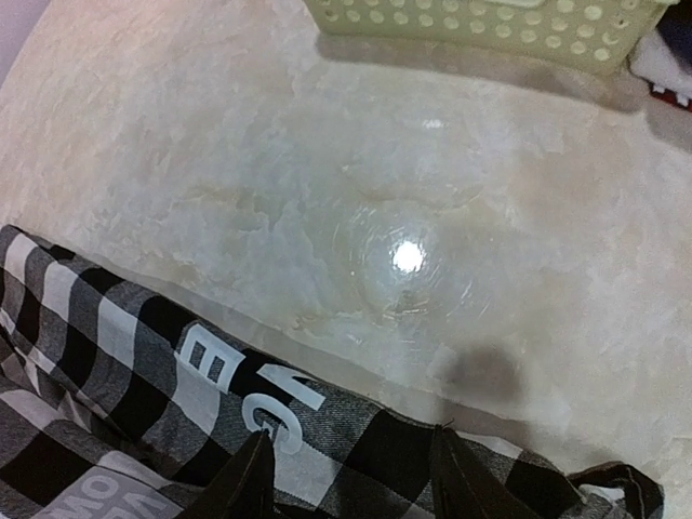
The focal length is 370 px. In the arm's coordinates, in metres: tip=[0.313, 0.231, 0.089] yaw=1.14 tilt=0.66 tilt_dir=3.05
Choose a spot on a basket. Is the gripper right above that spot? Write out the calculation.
Basket: at (585, 35)
Where the gripper would land: (393, 395)
Error right in the image ~ 0.118 m
Error up in the image ~ 0.173 m
Image right, in the arm's axes = (cos(yaw), sin(yaw)) = (cos(1.14), sin(1.14)) = (0.418, 0.909)
Image up, in the arm's axes = (-sin(yaw), cos(yaw)) = (-0.909, 0.418)
Move = error right * image right + error up * image up = 0.118 * (0.418, 0.909) + 0.173 * (-0.909, 0.418) = (-0.108, 0.180) m
Target = tip + move = (0.313, 0.231) + (-0.108, 0.180) = (0.205, 0.411) m
Length of the move = sqrt((-0.108)**2 + 0.180**2) = 0.210 m
Lined up (within 0.02 m)? 0.210 >= 0.02, so no
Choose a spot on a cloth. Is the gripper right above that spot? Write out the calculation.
Cloth: at (176, 388)
Where the gripper would land: (393, 395)
Error right in the image ~ -0.117 m
Error up in the image ~ -0.002 m
Image right, in the arm's axes = (cos(yaw), sin(yaw)) = (cos(1.14), sin(1.14)) = (0.418, 0.909)
Image up, in the arm's axes = (-sin(yaw), cos(yaw)) = (-0.909, 0.418)
Move = error right * image right + error up * image up = -0.117 * (0.418, 0.909) + (-0.002) * (-0.909, 0.418) = (-0.047, -0.107) m
Target = tip + move = (0.313, 0.231) + (-0.047, -0.107) = (0.266, 0.124) m
Length of the move = sqrt((-0.047)**2 + (-0.107)**2) = 0.117 m
Lined up (within 0.02 m)? 0.117 >= 0.02, so no
